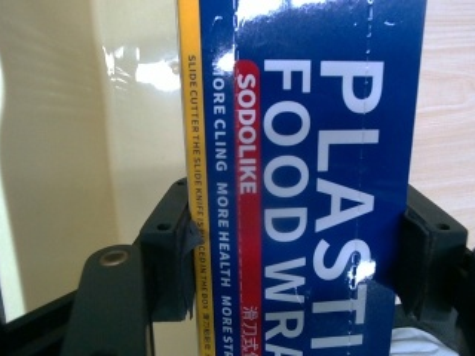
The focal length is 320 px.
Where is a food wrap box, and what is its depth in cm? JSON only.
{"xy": [300, 68], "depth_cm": 7.3}
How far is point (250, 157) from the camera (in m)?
0.077
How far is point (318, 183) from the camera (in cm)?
7.9
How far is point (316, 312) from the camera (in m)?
0.086
